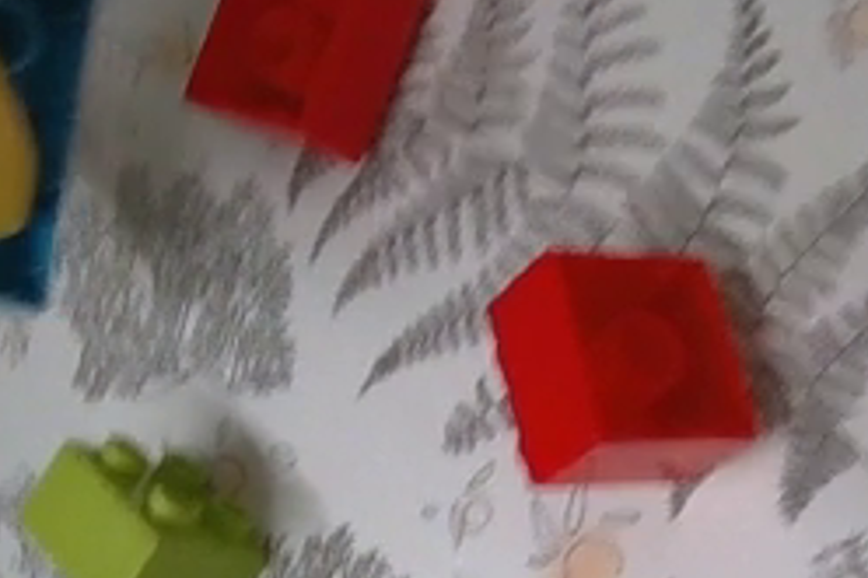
Q1. To stop the green lego at x=138, y=534 from being pushed sideways into the square red lego at x=631, y=362, which side of the green lego at x=138, y=534 should a stopper go on, left or right, as the camera sees it?
A1. right

Q2. Was the camera aimed too far left to have the square red lego at x=631, y=362 centred?
A2. yes

